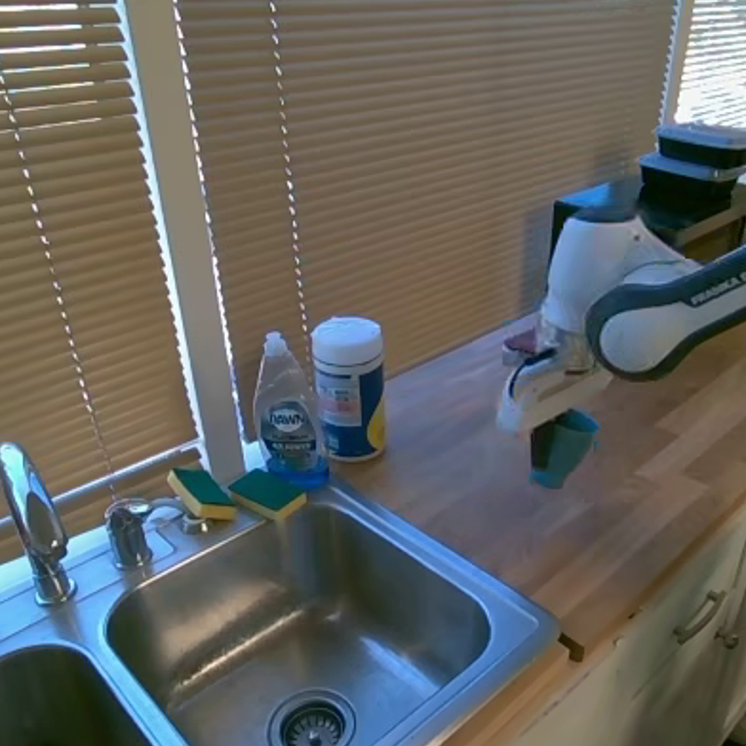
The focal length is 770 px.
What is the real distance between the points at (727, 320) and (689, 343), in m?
0.040
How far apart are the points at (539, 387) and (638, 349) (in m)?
0.160
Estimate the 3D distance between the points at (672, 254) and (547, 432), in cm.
27.1
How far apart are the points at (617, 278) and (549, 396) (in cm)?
16.0
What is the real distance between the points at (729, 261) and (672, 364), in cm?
11.1
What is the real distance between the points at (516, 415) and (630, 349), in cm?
18.3
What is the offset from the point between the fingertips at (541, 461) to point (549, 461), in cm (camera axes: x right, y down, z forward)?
0.8, -0.1, -1.0
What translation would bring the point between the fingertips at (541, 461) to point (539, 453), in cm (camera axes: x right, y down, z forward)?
-0.6, -1.1, -1.9
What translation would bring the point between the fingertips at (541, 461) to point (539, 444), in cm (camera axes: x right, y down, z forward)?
-0.7, -2.4, -2.9
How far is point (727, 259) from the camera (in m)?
0.696
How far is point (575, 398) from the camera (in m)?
0.964
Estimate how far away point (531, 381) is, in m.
0.875
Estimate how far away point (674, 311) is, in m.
0.724
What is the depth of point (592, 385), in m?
0.980
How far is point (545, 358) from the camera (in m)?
0.887
